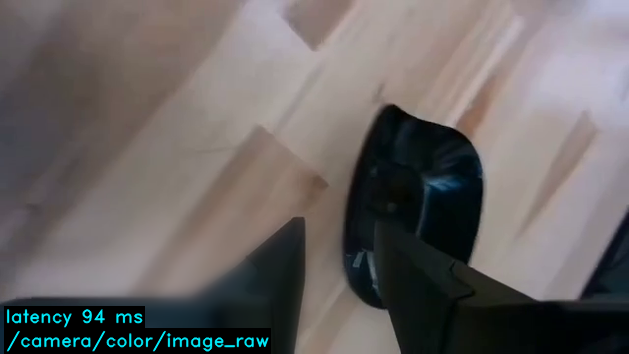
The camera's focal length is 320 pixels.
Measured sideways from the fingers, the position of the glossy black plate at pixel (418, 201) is 4.0 cm to the right.
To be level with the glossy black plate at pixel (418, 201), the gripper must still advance 4.8 cm.
